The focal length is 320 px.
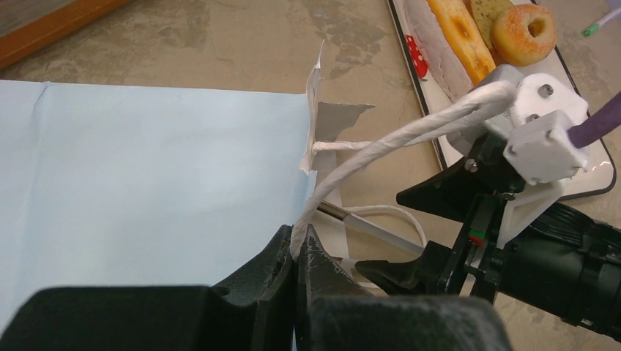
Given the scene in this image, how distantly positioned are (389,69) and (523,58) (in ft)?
0.572

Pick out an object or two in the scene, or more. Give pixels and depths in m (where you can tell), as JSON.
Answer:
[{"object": "white string handle", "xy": [395, 140]}, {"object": "paper bag", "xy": [146, 161], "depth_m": 0.296}]

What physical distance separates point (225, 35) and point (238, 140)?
0.444 feet

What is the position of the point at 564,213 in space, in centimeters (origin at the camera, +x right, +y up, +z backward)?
(13.8, -1.9, -17.2)

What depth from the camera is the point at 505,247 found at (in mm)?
163

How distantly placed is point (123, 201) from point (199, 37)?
198mm

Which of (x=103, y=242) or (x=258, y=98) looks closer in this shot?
(x=103, y=242)

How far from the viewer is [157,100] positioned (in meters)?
0.318

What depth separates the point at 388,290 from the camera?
0.747 ft

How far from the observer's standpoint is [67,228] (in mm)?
258

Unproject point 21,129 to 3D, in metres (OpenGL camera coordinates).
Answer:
(-0.260, 0.044, -0.277)

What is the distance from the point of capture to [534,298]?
0.557 feet

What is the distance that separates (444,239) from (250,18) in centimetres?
34.3

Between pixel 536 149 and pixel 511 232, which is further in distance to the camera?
pixel 511 232

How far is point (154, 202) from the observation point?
0.286 meters

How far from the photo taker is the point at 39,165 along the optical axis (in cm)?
26.9

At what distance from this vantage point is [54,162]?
0.274 metres

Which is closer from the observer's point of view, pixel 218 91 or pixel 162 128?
pixel 162 128
